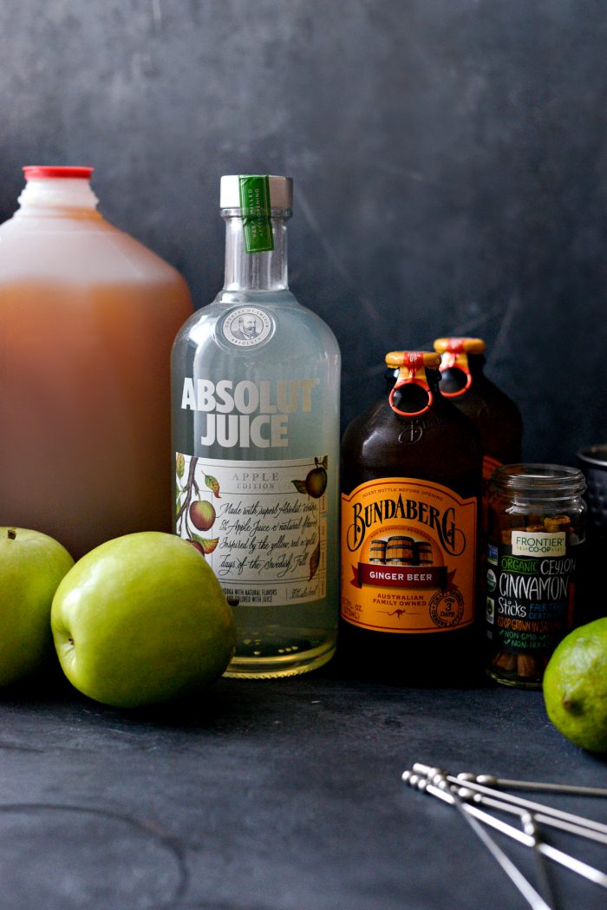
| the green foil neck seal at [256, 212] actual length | 4 cm |
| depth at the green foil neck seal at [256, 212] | 76 cm |
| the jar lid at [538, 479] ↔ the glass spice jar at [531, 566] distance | 4 cm |
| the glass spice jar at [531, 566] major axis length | 11 cm |
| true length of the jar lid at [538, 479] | 5 cm |
